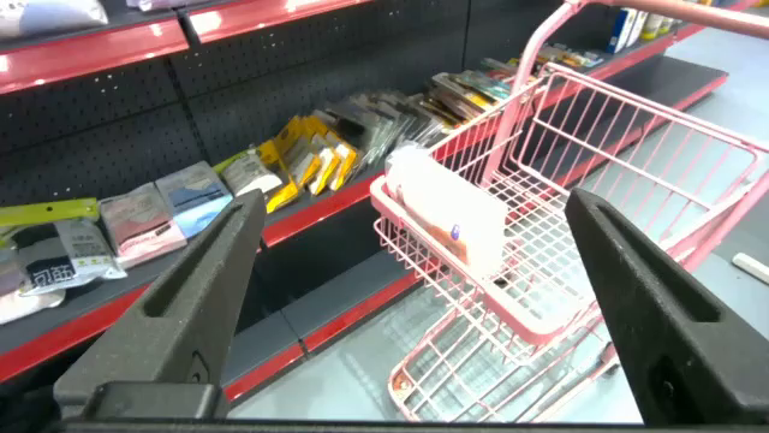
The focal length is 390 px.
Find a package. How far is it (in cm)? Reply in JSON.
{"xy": [196, 196], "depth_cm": 82.3}
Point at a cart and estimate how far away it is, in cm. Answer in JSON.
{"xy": [502, 372], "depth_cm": 110.6}
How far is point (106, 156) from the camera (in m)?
0.816
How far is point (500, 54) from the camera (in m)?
1.291
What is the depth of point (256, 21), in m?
0.551
